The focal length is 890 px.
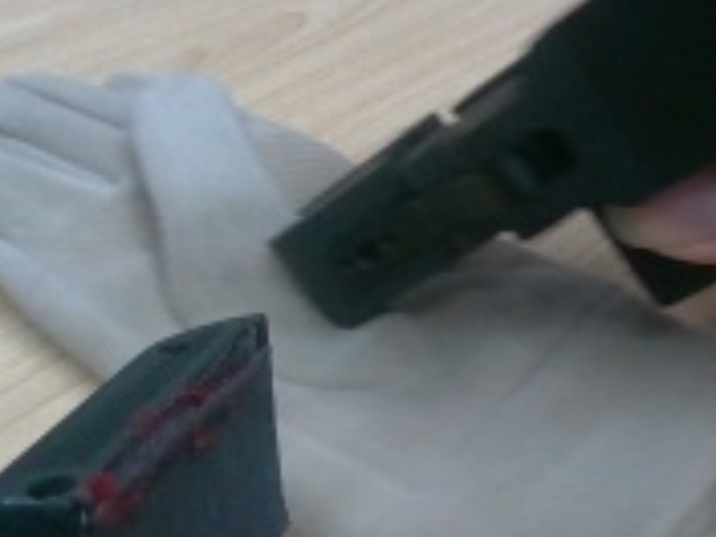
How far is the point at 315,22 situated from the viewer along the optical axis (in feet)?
1.09

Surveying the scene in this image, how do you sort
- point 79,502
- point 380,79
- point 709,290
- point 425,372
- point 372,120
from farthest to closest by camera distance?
point 380,79 → point 372,120 → point 709,290 → point 425,372 → point 79,502

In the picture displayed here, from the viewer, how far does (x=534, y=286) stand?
0.19m

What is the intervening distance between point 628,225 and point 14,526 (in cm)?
10.2

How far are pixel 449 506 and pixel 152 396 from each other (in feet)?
0.28

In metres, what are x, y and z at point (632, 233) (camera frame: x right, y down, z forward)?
(0.045, -0.006, 0.140)

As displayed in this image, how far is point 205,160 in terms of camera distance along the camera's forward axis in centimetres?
21.5

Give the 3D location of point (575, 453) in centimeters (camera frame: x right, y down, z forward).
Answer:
(4.1, 3.5, 16.2)

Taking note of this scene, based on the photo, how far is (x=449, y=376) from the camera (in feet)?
0.59

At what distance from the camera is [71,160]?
9.46 inches

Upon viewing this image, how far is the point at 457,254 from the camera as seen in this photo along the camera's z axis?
0.531ft

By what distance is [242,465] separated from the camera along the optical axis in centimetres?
9.1

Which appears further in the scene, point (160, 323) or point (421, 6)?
point (421, 6)

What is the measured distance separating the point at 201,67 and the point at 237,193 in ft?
0.37

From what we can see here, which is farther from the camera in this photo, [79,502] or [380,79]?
[380,79]

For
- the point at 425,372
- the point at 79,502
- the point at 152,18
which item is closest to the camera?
the point at 79,502

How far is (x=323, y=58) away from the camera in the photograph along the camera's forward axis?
31.1cm

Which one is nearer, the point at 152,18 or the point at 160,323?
the point at 160,323

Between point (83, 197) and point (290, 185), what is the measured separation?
0.05 metres

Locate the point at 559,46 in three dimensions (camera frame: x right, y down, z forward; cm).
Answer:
(2.9, -3.2, 12.5)

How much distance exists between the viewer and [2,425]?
0.19 meters
